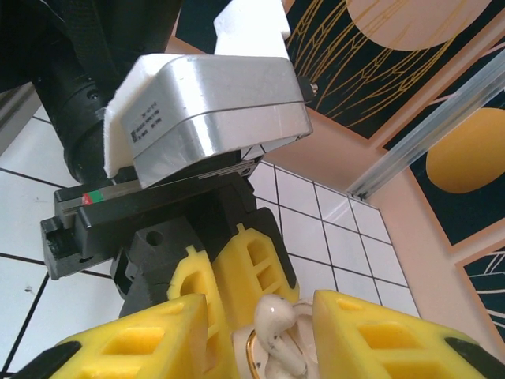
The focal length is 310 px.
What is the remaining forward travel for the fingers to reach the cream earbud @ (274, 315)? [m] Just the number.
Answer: 0.005
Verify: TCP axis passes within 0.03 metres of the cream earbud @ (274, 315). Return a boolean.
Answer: true
